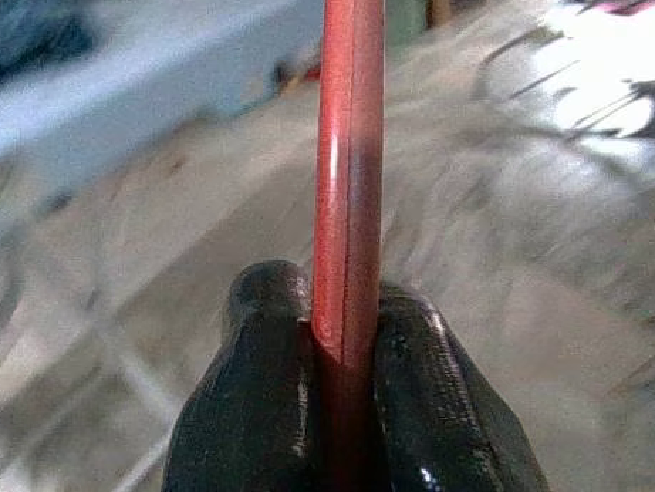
Q: The surface at [39, 71] and the surface at [350, 337]: which is further from the camera?
A: surface at [39, 71]
Q: For the surface at [10, 455] and the surface at [149, 384], how much farther from the camera is the first in inches? No need to be exact. Digits only.
A: 7
Q: The surface at [347, 349] is how far from the camera in inches? No need to be exact. Digits only.
A: 3
